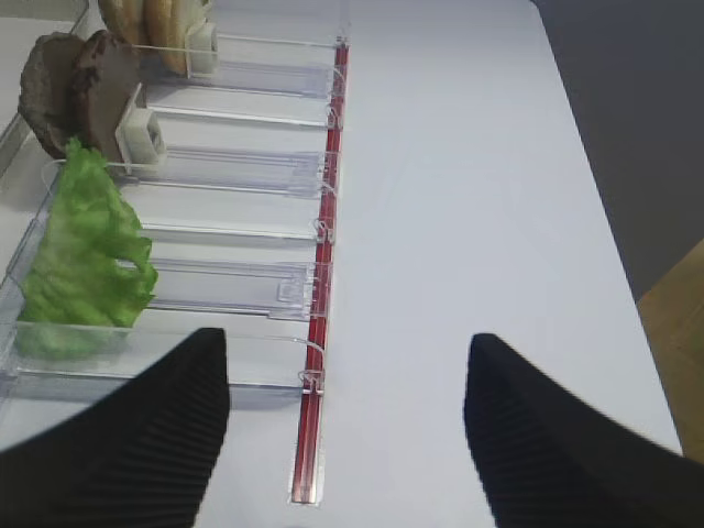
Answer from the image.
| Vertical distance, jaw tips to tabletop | 17.5 cm |
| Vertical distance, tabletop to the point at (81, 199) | 8.1 cm |
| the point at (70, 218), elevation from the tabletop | 7.2 cm |
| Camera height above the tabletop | 28.8 cm |
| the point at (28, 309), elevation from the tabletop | 2.9 cm |
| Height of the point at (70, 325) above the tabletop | 2.8 cm |
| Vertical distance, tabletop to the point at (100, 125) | 5.7 cm |
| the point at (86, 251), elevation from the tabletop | 6.1 cm |
